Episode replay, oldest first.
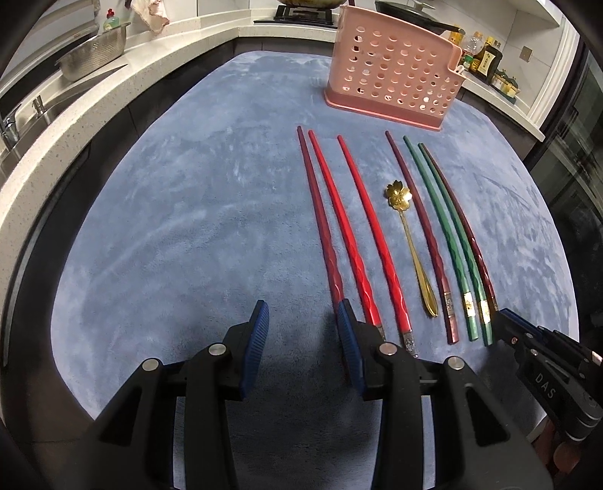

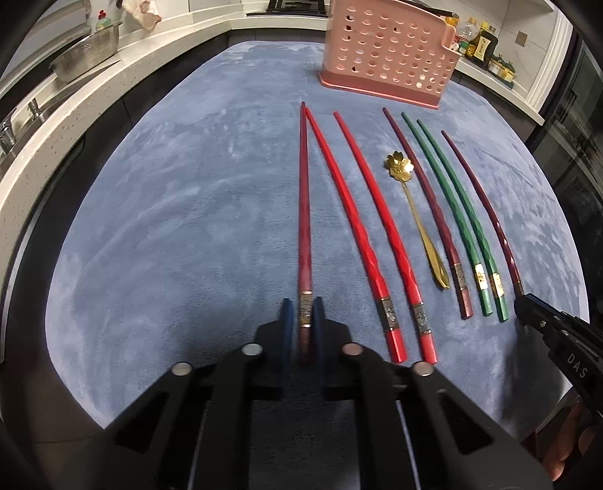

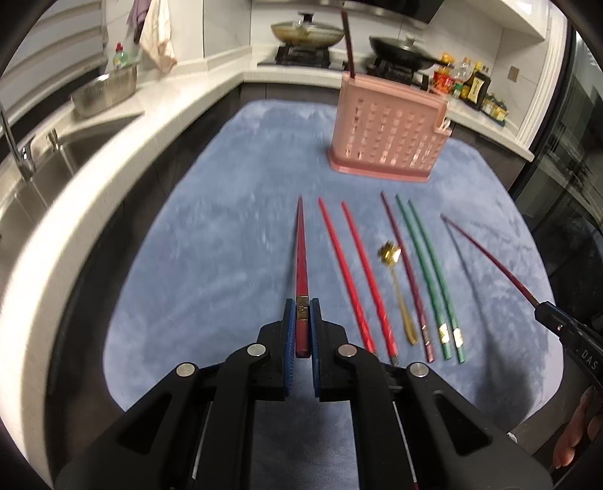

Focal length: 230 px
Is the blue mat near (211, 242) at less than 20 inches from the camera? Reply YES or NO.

YES

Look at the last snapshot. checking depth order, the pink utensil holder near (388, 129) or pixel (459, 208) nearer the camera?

Pretty sure it's the pink utensil holder near (388, 129).

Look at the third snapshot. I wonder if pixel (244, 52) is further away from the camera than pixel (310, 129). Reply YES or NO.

YES

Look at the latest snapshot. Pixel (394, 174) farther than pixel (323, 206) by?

Approximately 2.1 inches.

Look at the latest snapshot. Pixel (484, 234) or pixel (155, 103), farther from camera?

Pixel (155, 103) is farther.

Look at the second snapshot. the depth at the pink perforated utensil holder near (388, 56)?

Estimated at 8.0 inches.

